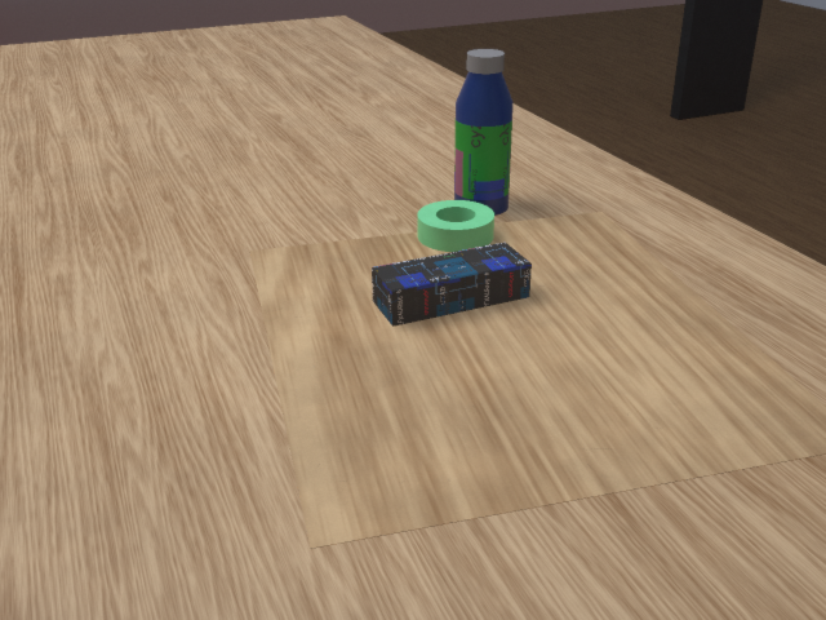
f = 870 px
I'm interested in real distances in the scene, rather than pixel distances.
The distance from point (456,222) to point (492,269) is 0.10 m.
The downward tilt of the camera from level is 29°.
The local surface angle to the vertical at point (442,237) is 0°.
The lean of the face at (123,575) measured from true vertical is 90°.
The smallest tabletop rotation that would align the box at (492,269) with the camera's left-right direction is 22°.
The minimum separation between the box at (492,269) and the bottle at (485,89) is 0.11 m.
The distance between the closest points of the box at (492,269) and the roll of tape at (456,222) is 0.05 m.
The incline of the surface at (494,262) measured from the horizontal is 1°.
